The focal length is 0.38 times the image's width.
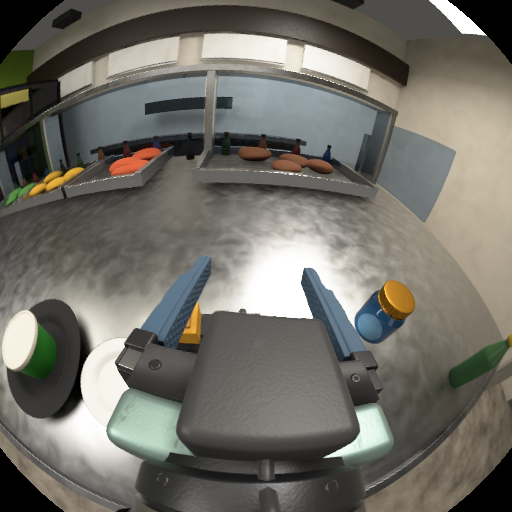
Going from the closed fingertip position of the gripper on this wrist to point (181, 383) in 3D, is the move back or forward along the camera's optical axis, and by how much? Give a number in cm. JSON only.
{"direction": "back", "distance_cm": 12.3}

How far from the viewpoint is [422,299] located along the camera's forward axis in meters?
0.41

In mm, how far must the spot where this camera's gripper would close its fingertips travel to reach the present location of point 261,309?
216

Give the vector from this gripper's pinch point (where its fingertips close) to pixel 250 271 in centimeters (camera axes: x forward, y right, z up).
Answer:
(26.7, -1.3, -2.2)

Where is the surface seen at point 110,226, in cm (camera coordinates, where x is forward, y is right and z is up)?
(51.0, -48.6, 9.8)

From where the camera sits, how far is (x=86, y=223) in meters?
0.51

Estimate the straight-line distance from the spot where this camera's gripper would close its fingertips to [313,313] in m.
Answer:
0.07

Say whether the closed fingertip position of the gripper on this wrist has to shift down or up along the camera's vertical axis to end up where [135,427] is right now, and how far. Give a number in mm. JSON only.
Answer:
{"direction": "down", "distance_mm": 30}

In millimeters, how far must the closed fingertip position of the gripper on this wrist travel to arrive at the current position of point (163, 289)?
287

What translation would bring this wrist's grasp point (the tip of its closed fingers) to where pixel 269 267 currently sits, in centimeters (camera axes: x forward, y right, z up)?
(28.2, 3.1, -1.4)

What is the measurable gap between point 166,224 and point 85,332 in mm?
383

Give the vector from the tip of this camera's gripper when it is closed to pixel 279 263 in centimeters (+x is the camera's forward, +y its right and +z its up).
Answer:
(29.5, 5.6, -0.5)

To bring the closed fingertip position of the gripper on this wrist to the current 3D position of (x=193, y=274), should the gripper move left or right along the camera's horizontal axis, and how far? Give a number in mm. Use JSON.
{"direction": "left", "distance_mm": 44}

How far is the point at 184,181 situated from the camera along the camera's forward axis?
0.80 m

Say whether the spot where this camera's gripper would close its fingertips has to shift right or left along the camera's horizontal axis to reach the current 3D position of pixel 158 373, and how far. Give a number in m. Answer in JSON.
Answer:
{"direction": "left", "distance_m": 0.031}

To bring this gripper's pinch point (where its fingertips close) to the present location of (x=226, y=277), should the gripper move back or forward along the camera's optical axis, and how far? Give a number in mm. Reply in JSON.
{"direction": "forward", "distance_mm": 247}

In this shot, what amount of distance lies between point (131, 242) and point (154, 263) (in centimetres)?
12.9

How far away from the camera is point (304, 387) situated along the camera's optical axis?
0.03 meters

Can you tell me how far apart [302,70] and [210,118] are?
9.314 ft

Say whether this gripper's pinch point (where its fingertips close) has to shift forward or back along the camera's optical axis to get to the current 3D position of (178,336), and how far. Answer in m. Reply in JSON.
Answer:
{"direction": "back", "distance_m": 0.079}
